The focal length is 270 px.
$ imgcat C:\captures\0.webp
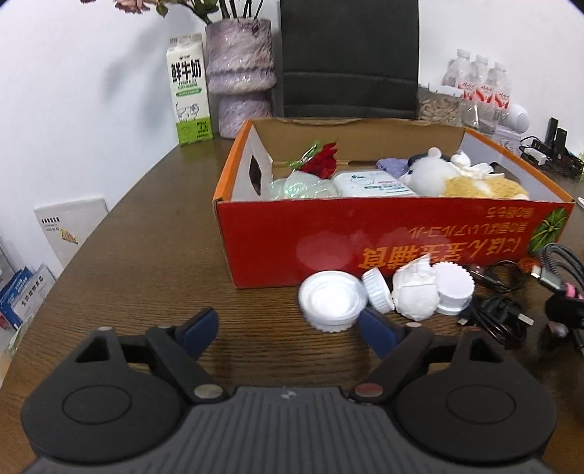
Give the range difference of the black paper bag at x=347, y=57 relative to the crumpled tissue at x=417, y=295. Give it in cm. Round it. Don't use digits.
twenty-five centimetres
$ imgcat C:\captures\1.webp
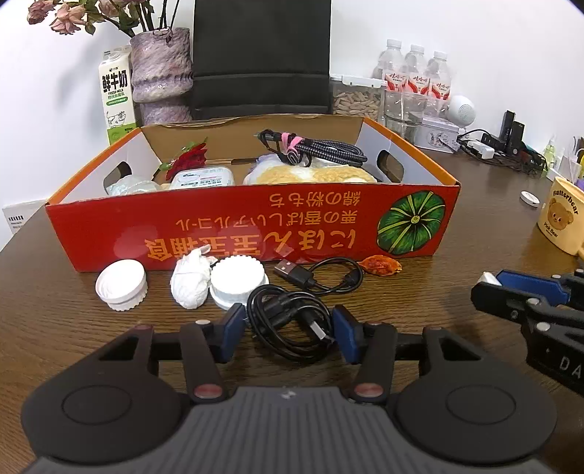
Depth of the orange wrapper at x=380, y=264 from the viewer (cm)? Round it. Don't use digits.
twenty centimetres
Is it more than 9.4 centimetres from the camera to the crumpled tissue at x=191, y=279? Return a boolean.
true
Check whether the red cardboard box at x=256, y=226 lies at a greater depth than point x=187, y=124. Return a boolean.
false
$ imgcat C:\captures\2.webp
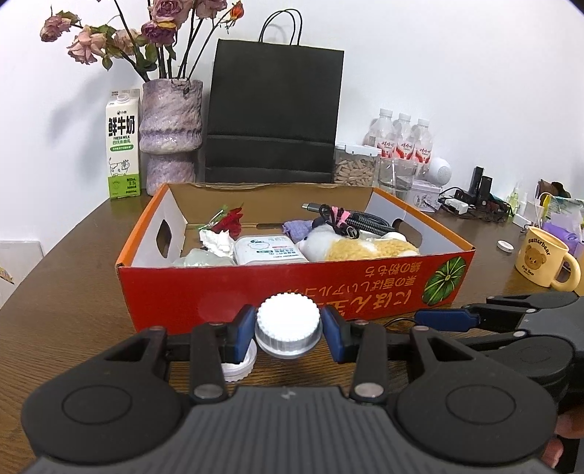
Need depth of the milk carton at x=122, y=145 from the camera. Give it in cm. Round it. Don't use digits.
forty-seven centimetres
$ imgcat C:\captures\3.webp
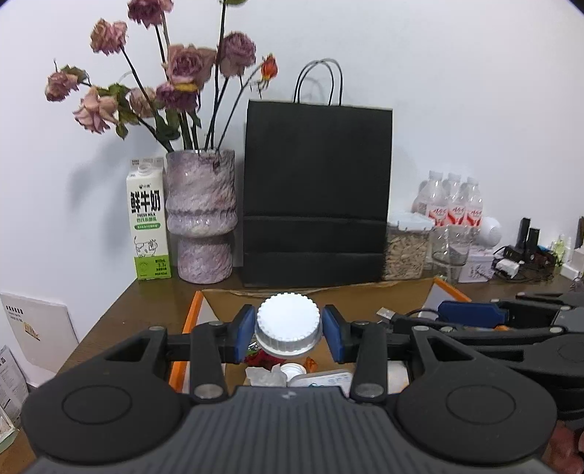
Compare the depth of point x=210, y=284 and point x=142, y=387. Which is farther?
point x=210, y=284
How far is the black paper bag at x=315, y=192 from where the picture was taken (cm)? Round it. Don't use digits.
forty-six centimetres
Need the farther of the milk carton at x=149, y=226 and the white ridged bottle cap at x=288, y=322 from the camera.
the milk carton
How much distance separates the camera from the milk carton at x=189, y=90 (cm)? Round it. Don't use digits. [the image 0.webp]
forty-six centimetres
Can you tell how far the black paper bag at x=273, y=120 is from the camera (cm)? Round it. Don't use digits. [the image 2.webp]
fifty centimetres
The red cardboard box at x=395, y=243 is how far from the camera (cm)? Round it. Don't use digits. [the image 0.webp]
seventeen centimetres
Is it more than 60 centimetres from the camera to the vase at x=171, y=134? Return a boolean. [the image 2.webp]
false
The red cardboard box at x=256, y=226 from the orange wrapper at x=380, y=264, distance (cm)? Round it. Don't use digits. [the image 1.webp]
ten centimetres
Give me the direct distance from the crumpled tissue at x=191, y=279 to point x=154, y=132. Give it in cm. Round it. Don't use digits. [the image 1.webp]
twenty-eight centimetres
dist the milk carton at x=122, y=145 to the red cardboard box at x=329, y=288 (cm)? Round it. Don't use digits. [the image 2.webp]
fifty-two centimetres
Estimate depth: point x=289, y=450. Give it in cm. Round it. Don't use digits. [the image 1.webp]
four centimetres
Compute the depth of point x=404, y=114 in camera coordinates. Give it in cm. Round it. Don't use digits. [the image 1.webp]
forty-nine centimetres
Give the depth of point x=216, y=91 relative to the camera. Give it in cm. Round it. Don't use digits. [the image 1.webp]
forty-five centimetres
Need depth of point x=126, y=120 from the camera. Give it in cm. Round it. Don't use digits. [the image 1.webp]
forty-eight centimetres
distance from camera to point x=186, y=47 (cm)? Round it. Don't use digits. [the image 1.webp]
forty-two centimetres
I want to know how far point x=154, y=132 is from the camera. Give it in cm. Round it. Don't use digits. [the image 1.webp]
thirty-four centimetres
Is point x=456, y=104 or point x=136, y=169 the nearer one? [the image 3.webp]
point x=136, y=169
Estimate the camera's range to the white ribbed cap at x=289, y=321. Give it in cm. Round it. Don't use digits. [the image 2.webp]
fourteen centimetres
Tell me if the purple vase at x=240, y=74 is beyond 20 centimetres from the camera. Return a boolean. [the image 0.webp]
true
